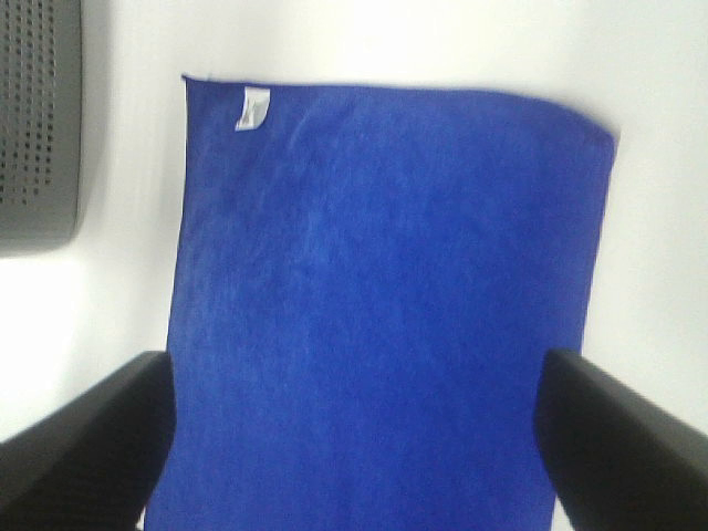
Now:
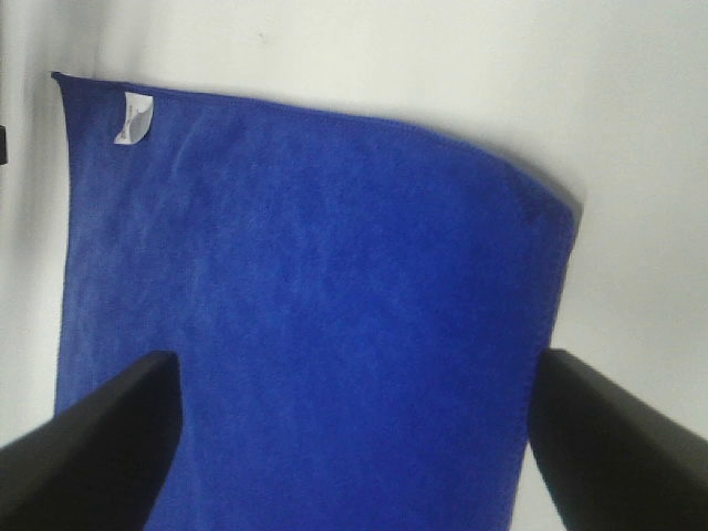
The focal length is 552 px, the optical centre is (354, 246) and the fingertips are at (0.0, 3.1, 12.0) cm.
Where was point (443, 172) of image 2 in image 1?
[519, 121]
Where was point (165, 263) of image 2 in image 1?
[281, 220]
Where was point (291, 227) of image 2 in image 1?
[395, 177]
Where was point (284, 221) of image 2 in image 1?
[389, 174]
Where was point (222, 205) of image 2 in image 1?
[334, 168]
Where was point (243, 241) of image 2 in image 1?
[354, 193]
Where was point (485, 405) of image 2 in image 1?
[556, 281]
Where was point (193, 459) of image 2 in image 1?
[309, 373]
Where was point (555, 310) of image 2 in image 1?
[605, 206]
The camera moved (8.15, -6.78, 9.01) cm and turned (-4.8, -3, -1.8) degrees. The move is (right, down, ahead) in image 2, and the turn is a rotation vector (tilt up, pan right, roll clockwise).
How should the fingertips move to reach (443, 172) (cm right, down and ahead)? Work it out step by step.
Same point in image 1: (519, 121)
Lens distortion: small
Without the rotation = (519, 121) rotated by (4.8, 3, 1.8) degrees = (560, 75)
Disparity in x = 560 - 443 = 117 px
Pixels from centre = 560 - 354 = 206 px
Depth = (focal length * move right - pixels from centre * move ahead) / disparity = (552 * 8.15 - 206 * 9.01) / 117 = (4498.8 - 1856.06) / 117 = 2642.74 / 117 = 22.6 cm
Right of the camera = (x - centre x) * depth / focal length = (443 - 354) * 22.6 / 552 = 3.6 cm
Down from the camera = (y - centre y) * depth / focal length = (172 - 246) * 22.6 / 552 = -3.0 cm
From the fingertips = (right, down, depth) - fingertips = (3.6, -3.0, 22.6) - (0.0, 3.1, 12.0) = (3.6, -6.1, 10.6) cm
Would closing now pinch that exact spot? no
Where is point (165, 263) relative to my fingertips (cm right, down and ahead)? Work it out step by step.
Same point in image 1: (281, 220)
Lens distortion: small
Without the rotation = (281, 220) rotated by (4.8, 3, 1.8) degrees = (311, 172)
Disparity in x = 311 - 165 = 146 px
Pixels from centre = 311 - 354 = -43 px
Depth = (focal length * move right - pixels from centre * move ahead) / disparity = (552 * 8.15 - (-43) * 9.01) / 146 = (4498.8 - (-387.43)) / 146 = 4886.23 / 146 = 33.5 cm
Right of the camera = (x - centre x) * depth / focal length = (165 - 354) * 33.5 / 552 = -11.5 cm
Down from the camera = (y - centre y) * depth / focal length = (263 - 246) * 33.5 / 552 = 1.0 cm
From the fingertips = (right, down, depth) - fingertips = (-11.5, 1.0, 33.5) - (0.0, 3.1, 12.0) = (-11.5, -2.1, 21.5) cm
Would closing now pinch that exact spot? no
